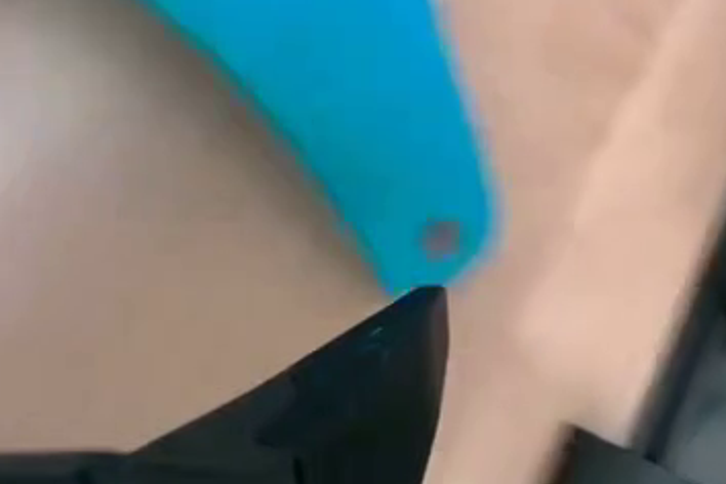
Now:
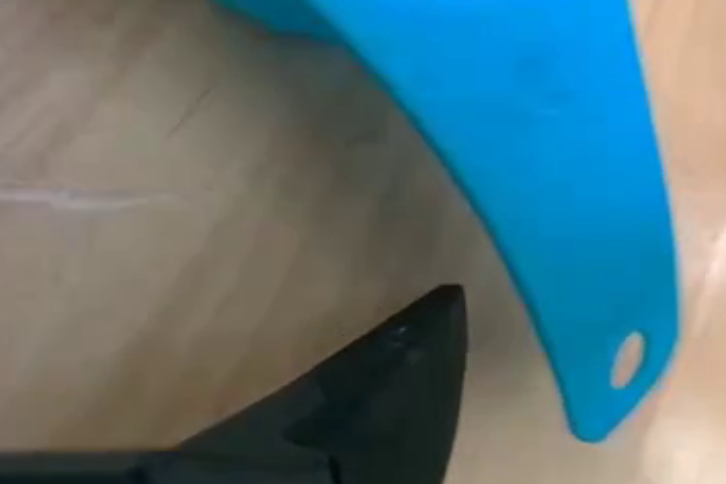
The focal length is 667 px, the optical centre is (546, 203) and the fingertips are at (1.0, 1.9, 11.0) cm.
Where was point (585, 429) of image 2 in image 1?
[394, 278]
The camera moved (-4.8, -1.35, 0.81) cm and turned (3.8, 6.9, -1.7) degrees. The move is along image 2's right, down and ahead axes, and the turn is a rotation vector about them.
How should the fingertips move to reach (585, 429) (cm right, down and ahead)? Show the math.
In image 1: (394, 278)
Lens distortion: small
Corrected for the turn = (394, 278) rotated by (-3.8, -6.9, 1.7) degrees = (302, 321)
Parallax in x = 302 - 585 = -283 px
Pixels from centre = 302 - 546 = -244 px
Depth = (focal length · move right - pixels from centre · move ahead) / parallax = (667 · (-4.8) - (-244) · 0.81) / (-283) = (-3201.6 - (-197.64)) / (-283) = -3003.96 / (-283) = 10.6 cm
Right of the camera = (x - centre x) · depth / focal length = (585 - 546) · 10.6 / 667 = 0.6 cm
Down from the camera = (y - centre y) · depth / focal length = (429 - 203) · 10.6 / 667 = 3.6 cm
From the fingertips = (right, down, depth) - fingertips = (0.6, 3.6, 10.6) - (1.0, 1.9, 11.0) = (-0.4, 1.7, -0.4) cm
Between the fingers? maybe
